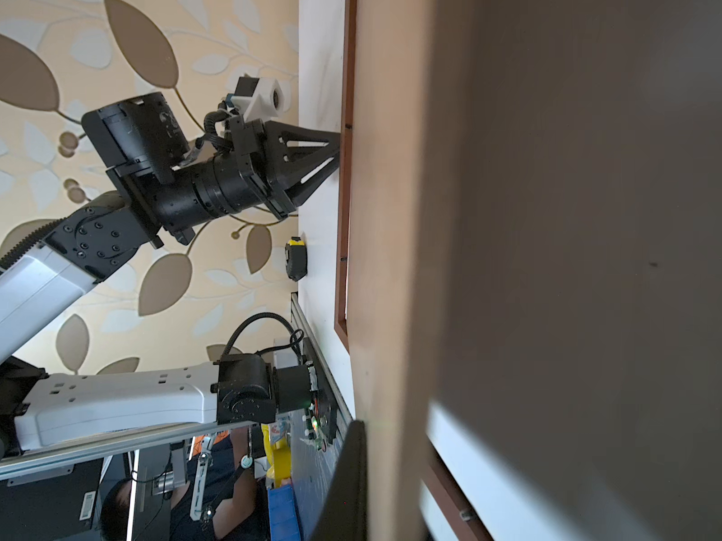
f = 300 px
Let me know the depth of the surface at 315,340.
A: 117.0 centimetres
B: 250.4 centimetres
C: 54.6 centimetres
C
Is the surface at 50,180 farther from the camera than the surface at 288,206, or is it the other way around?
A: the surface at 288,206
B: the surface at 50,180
B
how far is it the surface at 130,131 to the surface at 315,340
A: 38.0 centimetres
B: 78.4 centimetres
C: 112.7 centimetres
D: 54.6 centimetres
A
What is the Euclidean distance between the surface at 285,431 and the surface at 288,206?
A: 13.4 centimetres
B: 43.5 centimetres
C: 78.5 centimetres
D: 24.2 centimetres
C
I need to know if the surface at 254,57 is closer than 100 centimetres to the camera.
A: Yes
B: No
A
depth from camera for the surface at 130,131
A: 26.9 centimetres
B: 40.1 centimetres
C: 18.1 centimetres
A
